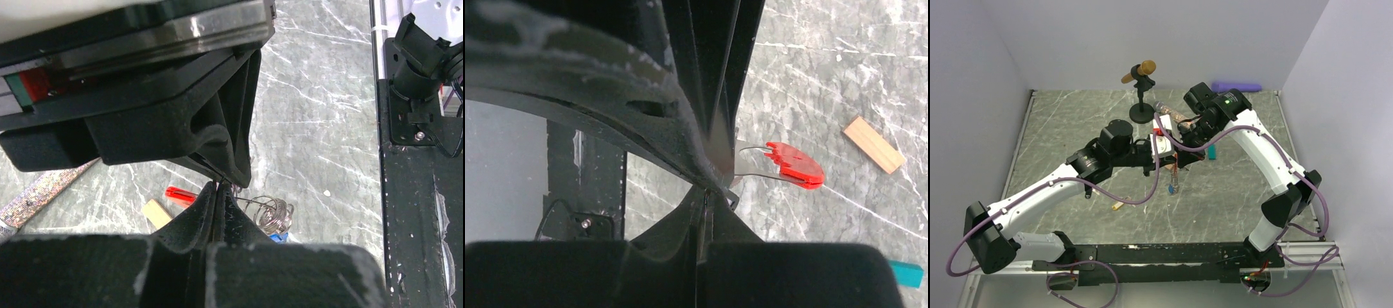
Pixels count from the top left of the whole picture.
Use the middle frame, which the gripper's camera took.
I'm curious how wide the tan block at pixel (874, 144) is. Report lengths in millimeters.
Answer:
Around 25 millimeters across.
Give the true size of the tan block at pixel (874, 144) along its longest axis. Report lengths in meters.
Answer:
Maybe 0.076 meters.
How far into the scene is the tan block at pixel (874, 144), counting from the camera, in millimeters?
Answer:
That's 352 millimeters.
